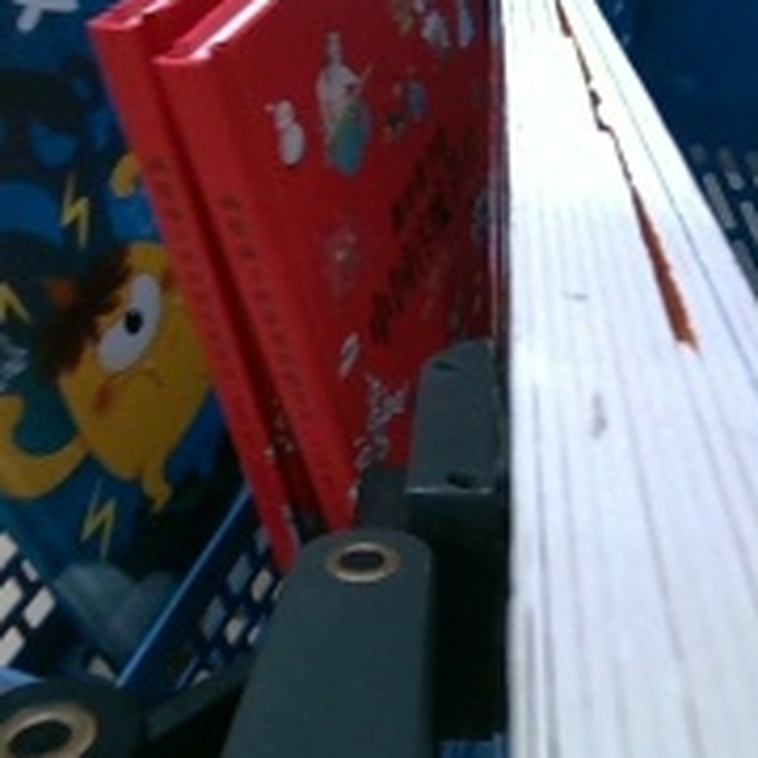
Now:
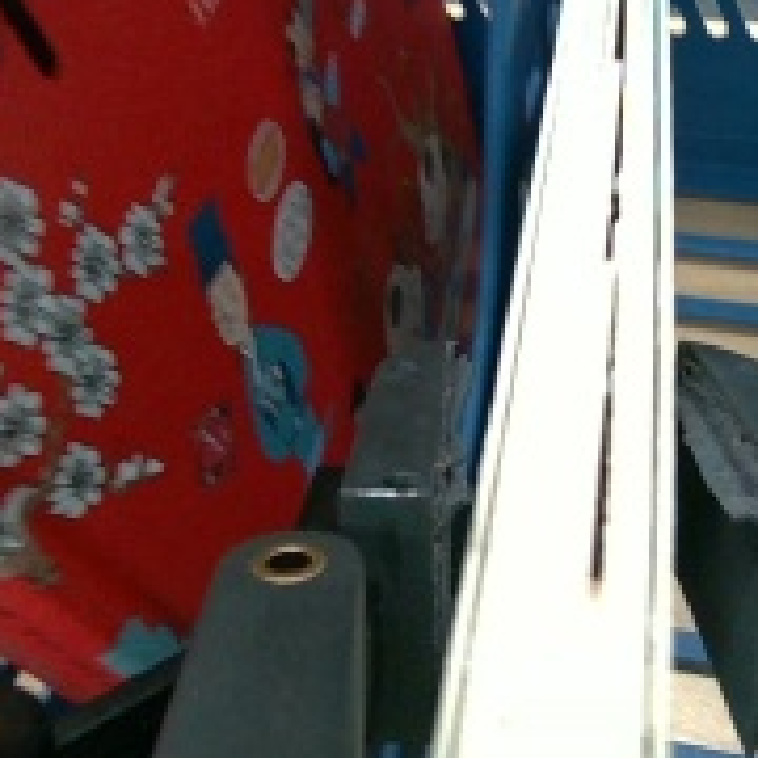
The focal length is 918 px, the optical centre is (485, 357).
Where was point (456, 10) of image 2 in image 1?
hidden
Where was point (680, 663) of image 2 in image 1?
hidden
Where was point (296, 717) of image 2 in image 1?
on the gripper
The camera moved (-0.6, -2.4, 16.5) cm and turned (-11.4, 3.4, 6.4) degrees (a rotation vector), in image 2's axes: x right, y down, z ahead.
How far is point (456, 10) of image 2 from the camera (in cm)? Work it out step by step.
In image 1: hidden, so can't triangulate
Depth ≈ 25.0 cm
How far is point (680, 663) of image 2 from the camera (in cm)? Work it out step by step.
In image 1: hidden, so can't triangulate
Depth ≈ 19.6 cm
